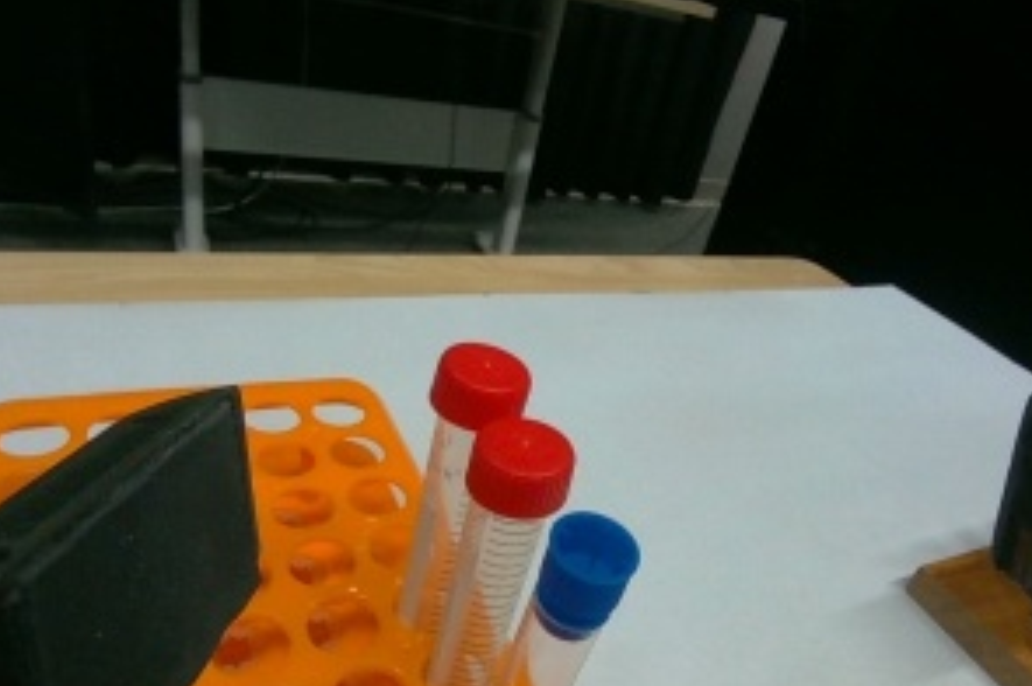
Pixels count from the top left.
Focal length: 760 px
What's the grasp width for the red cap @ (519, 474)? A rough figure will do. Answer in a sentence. Measured across, the red cap @ (519, 474) comes to 2 cm.
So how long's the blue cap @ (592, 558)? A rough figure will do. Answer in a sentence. From one end to the other, the blue cap @ (592, 558) is roughly 2 cm.
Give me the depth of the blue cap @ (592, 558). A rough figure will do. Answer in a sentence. Measured from the camera, the blue cap @ (592, 558) is 13 cm away.
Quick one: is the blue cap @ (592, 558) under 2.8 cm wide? Yes.
